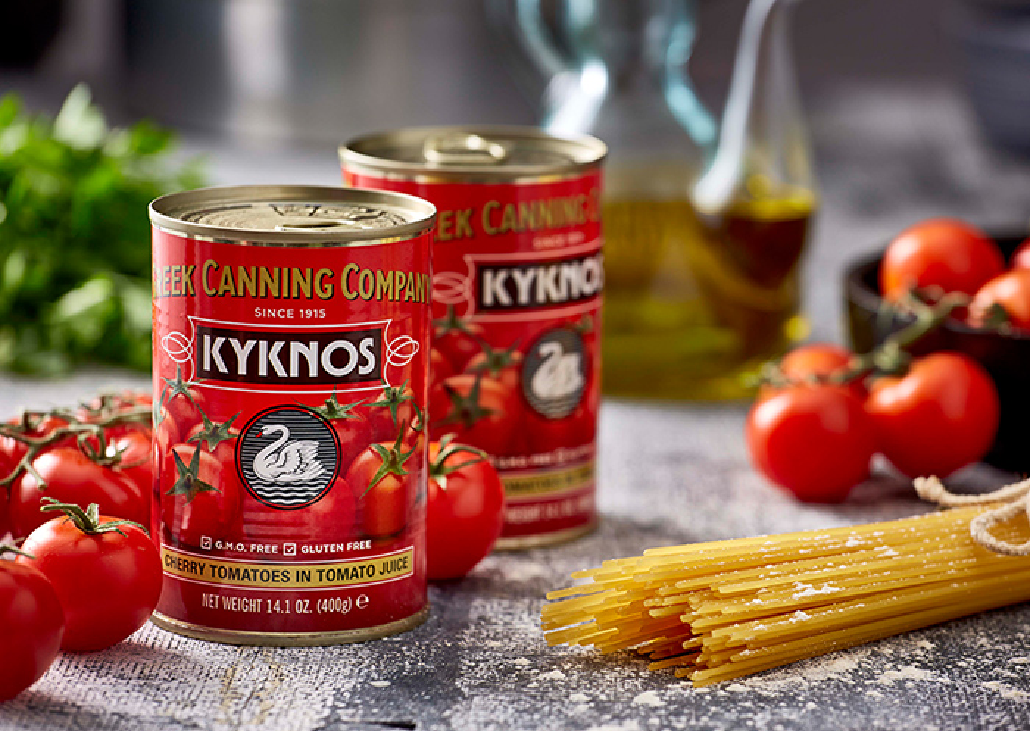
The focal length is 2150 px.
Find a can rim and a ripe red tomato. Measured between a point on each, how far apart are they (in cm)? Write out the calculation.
Can rim: at (289, 194), depth ≈ 58.8 cm
Ripe red tomato: at (461, 509), depth ≈ 60.0 cm
Gap in the image plane ≈ 9.9 cm
Depth gap = 60.0 − 58.8 = 1.2 cm
Total distance = √(gap in the image plane² + depth gap²) = √(9.9² + 1.2²) = 10.0 cm
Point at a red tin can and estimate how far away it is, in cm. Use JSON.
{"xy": [292, 411], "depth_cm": 54.6}
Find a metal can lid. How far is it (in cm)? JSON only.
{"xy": [292, 215], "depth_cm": 57.2}
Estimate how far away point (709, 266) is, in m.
0.809
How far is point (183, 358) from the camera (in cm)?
55.2
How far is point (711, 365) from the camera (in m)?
0.818
